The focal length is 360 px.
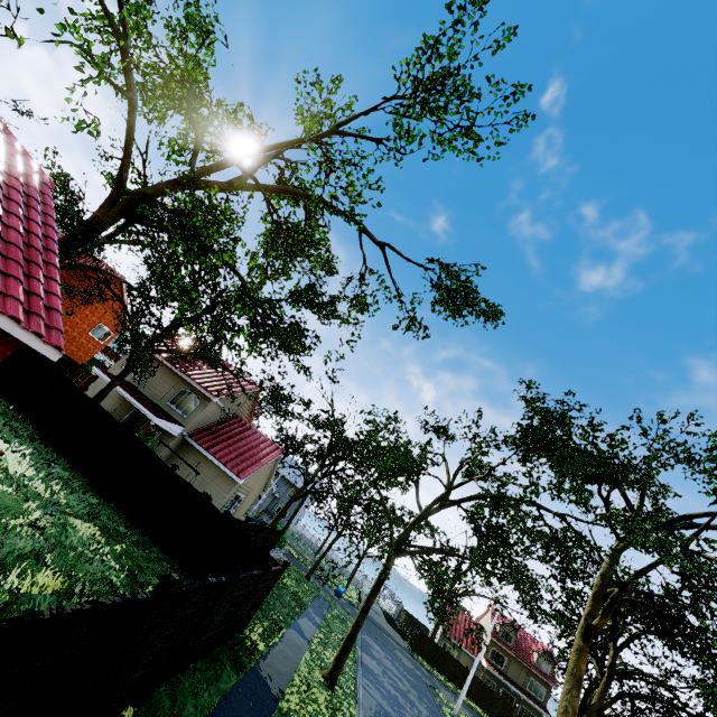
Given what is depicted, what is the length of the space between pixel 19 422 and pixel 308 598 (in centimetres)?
2067

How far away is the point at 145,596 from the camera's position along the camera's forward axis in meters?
4.51

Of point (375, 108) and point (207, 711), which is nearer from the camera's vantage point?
point (207, 711)

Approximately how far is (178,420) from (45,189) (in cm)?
1751

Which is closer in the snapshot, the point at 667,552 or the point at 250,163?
the point at 667,552

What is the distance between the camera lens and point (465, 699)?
35656mm

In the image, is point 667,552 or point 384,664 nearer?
point 667,552

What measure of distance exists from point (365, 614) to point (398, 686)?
461 inches

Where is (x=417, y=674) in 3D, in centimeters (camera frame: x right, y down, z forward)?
(490, 2636, 2986)

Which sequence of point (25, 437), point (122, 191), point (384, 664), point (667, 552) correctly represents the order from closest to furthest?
point (667, 552), point (25, 437), point (122, 191), point (384, 664)

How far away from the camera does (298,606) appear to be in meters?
21.4

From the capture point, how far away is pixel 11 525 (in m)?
8.31

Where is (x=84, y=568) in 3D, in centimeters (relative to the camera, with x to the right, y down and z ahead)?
(-682, 523, 892)

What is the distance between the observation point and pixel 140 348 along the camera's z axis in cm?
1652

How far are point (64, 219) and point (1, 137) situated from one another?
7182 mm

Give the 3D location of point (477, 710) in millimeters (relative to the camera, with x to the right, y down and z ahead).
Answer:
(11680, 34491, 35094)

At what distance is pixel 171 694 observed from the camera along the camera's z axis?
24.5ft

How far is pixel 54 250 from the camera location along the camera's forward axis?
9.08 metres

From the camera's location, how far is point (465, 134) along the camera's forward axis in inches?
632

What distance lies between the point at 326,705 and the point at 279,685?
258 centimetres

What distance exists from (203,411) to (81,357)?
674 inches

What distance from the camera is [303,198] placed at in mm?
20938

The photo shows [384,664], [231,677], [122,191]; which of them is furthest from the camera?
[384,664]
